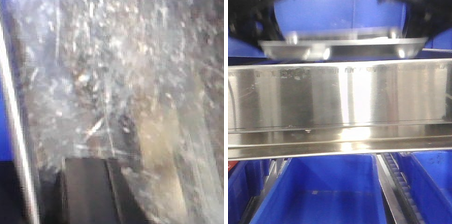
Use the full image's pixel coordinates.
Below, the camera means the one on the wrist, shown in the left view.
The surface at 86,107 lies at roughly 15.8 centimetres from the camera.
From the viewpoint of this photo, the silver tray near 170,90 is 18.0 centimetres away.
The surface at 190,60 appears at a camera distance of 18.7 centimetres.
